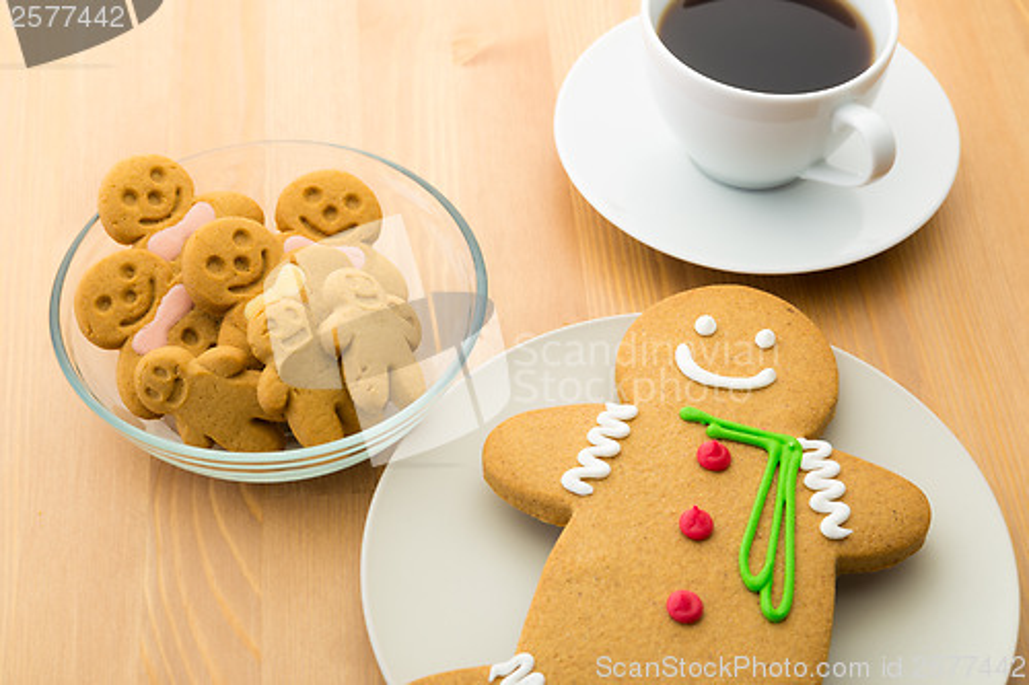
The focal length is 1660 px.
**Question:** Give an estimate of the distance between the mini cookie at (373,342) and the point at (315,286). Report lengths in m.
**Answer:** around 0.03m

**Question:** Find the depth of the gingerbread man cookie at (299,373). Report lengths in m.
**Answer:** around 0.60m

**Question:** How far off is the gingerbread man cookie at (299,373) from the white saucer at (735,217) in m?
**Answer:** around 0.20m

**Question:** Is the white saucer at (735,217) nearer the camera than the smiley face cookie at (208,398) is?
**Answer:** no

